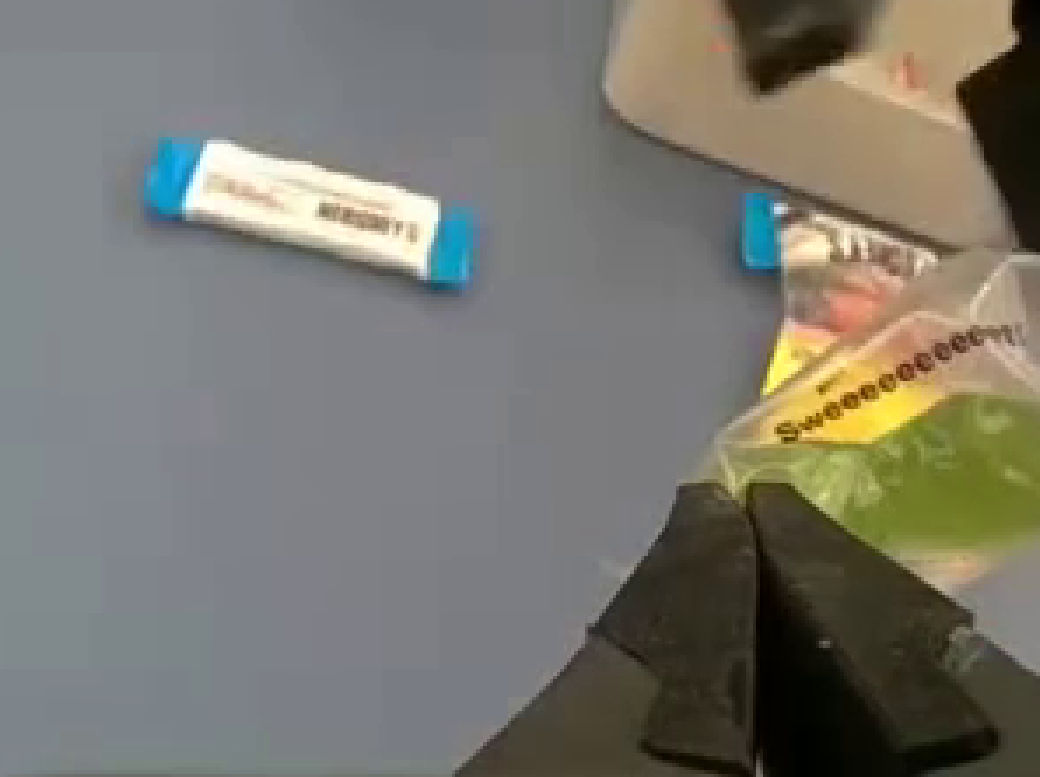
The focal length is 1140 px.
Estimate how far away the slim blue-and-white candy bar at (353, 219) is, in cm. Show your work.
Actual size ≈ 9.4 cm
Endpoints: (151, 168), (470, 250)
Apparent size = sqrt((470 - 151)^2 + (250 - 168)^2) = 329 px
Distance from the camera = focal length * actual size / apparent size = 1140 * 9.4 / 329 = 32.6 cm
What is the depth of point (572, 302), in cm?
36.3
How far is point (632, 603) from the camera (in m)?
0.08
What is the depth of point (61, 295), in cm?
29.3
